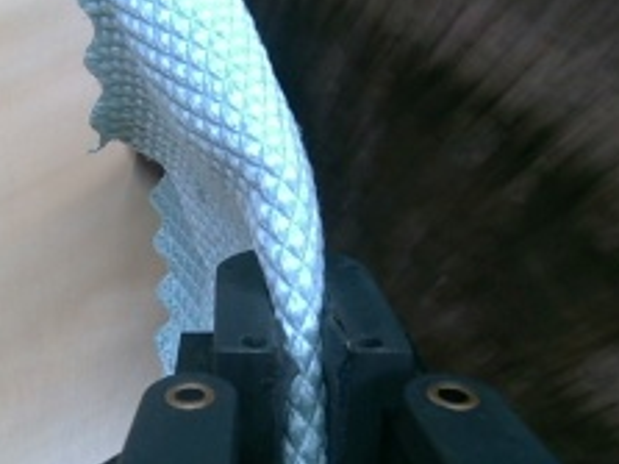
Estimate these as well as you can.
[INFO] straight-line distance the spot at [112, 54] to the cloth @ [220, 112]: 3 cm
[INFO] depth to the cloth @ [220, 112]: 9 cm
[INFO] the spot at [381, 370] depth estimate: 8 cm
